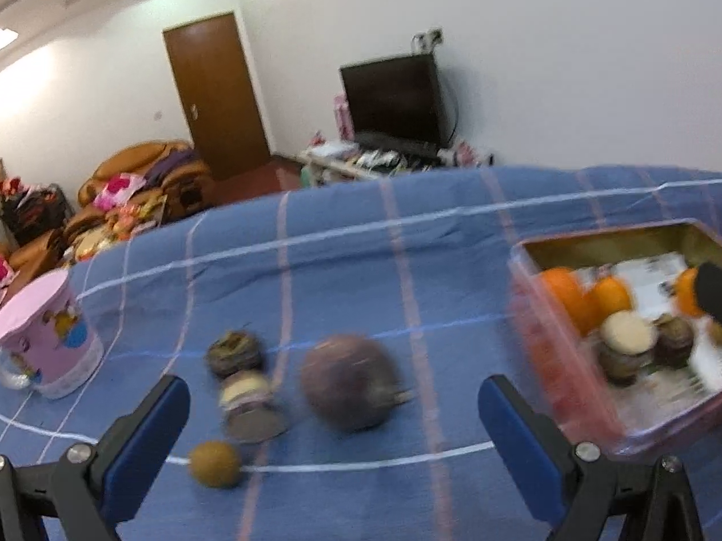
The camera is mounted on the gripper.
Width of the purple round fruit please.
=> From the image, the width of the purple round fruit is estimated at 1.7 inches.
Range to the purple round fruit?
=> The z-distance from the camera to the purple round fruit is 6.0 inches.
